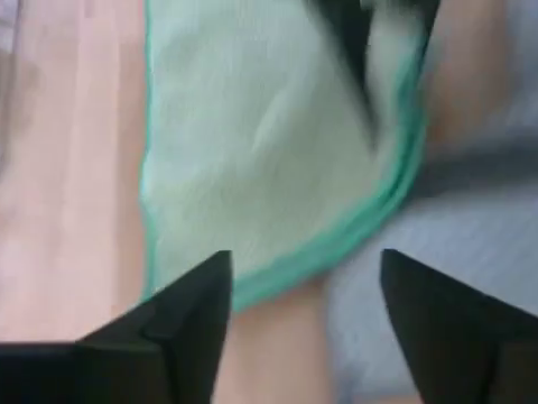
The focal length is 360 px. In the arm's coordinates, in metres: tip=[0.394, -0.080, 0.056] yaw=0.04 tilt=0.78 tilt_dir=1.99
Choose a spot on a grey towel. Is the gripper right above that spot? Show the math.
Grey towel: pixel (515, 218)
Where the gripper would land: (343, 290)
Gap right in the picture ≈ 0.073 m
Gap up in the picture ≈ 0.026 m
Picture right, in the arm's axes = (cos(yaw), sin(yaw)) = (cos(0.04), sin(0.04)) = (0.999, 0.040)
Picture up, in the arm's axes = (-sin(yaw), cos(yaw)) = (-0.040, 0.999)
Move = gap right · picture right + gap up · picture up = 0.073 · (0.999, 0.040) + 0.026 · (-0.040, 0.999) = (0.072, 0.029) m
Goal = tip + move = (0.394, -0.080) + (0.072, 0.029) = (0.466, -0.051) m
Distance to move = √(0.072² + 0.029²) = 0.078 m
Lined up (within 0.02 m)? 0.078 ≥ 0.02, so no
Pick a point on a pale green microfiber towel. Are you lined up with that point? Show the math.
Pale green microfiber towel: pixel (268, 185)
Where the gripper would land: (343, 290)
Gap right in the picture ≈ -0.037 m
Gap up in the picture ≈ 0.059 m
Picture right, in the arm's axes = (cos(yaw), sin(yaw)) = (cos(0.04), sin(0.04)) = (0.999, 0.040)
Picture up, in the arm's axes = (-sin(yaw), cos(yaw)) = (-0.040, 0.999)
Move = gap right · picture right + gap up · picture up = -0.037 · (0.999, 0.040) + 0.059 · (-0.040, 0.999) = (-0.039, 0.057) m
Goal = tip + move = (0.394, -0.080) + (-0.039, 0.057) = (0.355, -0.023) m
Distance to move = √((-0.039)² + 0.057²) = 0.069 m
Lined up (within 0.02 m)? 0.069 ≥ 0.02, so no
